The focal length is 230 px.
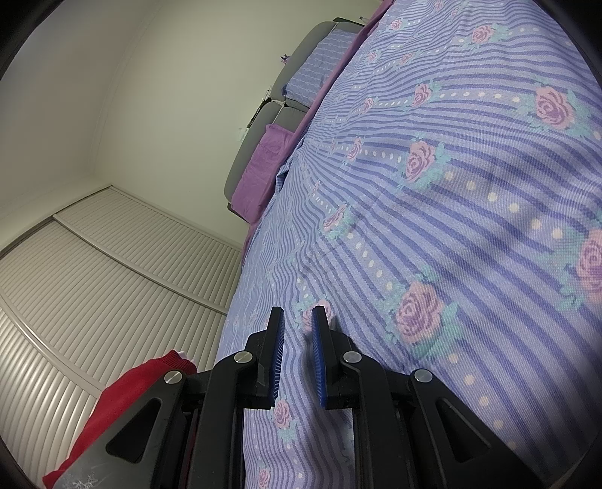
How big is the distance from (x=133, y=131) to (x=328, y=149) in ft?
8.681

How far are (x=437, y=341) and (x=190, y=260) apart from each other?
1.892 m

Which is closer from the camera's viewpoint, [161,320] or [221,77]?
[161,320]

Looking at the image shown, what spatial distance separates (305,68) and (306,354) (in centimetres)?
220.0

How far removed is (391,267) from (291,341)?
12.1 cm

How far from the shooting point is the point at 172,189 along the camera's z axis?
83.46 inches

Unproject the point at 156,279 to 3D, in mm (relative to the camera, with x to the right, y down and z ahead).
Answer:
(-982, 178, 1377)

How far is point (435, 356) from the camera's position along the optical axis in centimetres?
9.0

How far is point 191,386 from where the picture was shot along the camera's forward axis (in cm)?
6.6

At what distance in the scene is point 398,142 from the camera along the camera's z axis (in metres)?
0.175

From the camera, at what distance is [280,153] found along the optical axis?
1.699 meters

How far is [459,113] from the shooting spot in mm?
110

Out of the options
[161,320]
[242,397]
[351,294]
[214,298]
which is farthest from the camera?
[214,298]

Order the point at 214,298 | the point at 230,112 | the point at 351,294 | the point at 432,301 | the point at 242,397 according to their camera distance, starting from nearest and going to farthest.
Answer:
the point at 242,397
the point at 432,301
the point at 351,294
the point at 214,298
the point at 230,112

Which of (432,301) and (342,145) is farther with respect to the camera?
(342,145)

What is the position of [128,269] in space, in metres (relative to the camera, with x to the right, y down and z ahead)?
(-1.212, 0.114, 1.323)

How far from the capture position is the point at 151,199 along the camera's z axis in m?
2.125

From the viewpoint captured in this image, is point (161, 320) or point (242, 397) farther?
point (161, 320)

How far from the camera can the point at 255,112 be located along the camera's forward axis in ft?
6.365

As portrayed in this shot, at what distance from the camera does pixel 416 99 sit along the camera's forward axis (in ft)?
0.559

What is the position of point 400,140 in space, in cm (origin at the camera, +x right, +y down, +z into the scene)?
(9.0, -10.0, 17.3)

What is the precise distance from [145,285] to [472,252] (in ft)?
5.479

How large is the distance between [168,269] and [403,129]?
173.3 centimetres
